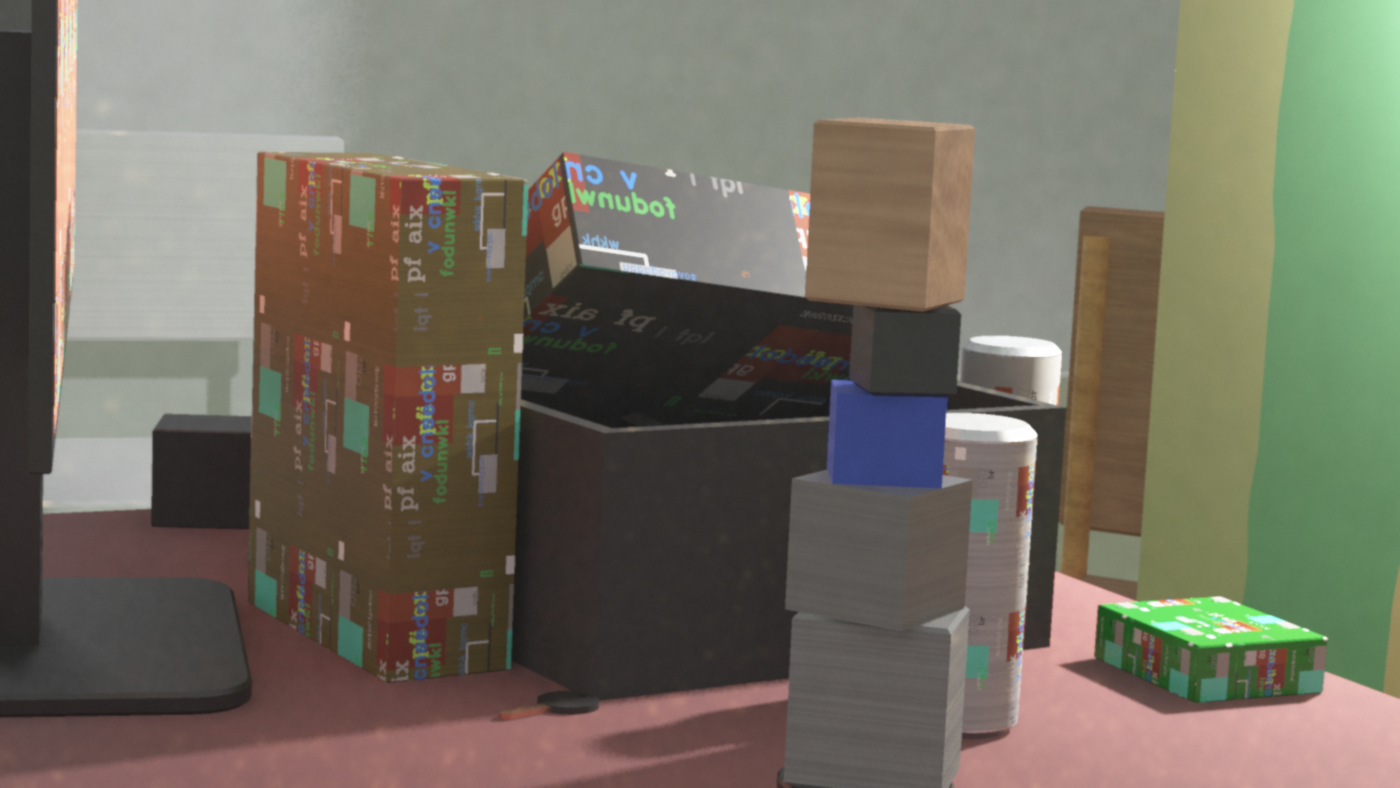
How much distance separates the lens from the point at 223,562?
4.520 ft

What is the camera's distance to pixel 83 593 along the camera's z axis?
4.104 ft

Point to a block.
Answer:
(885, 438)

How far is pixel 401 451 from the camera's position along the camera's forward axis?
1.138 m

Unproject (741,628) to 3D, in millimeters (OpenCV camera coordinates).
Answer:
(19, 107, 1175)

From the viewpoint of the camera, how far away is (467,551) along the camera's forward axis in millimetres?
1163

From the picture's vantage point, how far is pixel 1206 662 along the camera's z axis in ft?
3.875

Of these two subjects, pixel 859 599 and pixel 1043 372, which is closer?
pixel 859 599

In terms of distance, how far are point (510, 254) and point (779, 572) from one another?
19.0cm

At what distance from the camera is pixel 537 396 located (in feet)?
4.335

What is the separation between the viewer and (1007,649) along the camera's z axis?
1.103 meters

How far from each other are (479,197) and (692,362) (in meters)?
0.213

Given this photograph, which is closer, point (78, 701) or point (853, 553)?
point (853, 553)

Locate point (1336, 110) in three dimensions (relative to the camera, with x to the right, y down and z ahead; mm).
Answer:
(409, -182, 1662)

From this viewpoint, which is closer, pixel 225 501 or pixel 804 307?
pixel 804 307

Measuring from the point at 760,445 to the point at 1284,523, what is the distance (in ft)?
2.175

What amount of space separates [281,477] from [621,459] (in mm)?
206

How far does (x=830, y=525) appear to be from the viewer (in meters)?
0.787
